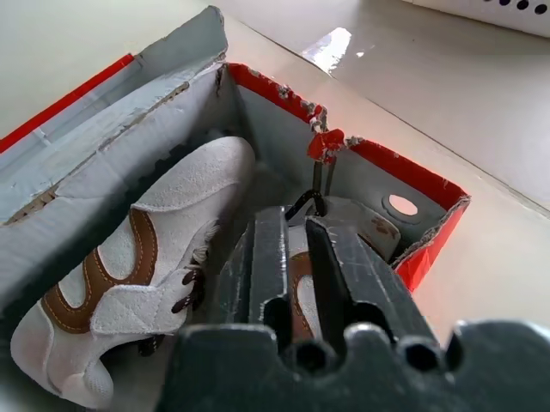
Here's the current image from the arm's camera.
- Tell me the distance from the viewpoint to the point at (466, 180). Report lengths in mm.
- ~237 mm
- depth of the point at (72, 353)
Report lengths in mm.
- ~150 mm
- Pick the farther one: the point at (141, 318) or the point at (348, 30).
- the point at (348, 30)
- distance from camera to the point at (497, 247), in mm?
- ~212 mm
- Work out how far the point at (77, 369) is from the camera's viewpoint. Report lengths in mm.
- ~151 mm
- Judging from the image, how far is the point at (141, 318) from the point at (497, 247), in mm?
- ~214 mm
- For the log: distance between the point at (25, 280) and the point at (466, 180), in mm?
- ~275 mm
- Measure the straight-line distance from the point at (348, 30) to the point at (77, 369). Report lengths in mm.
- ~339 mm
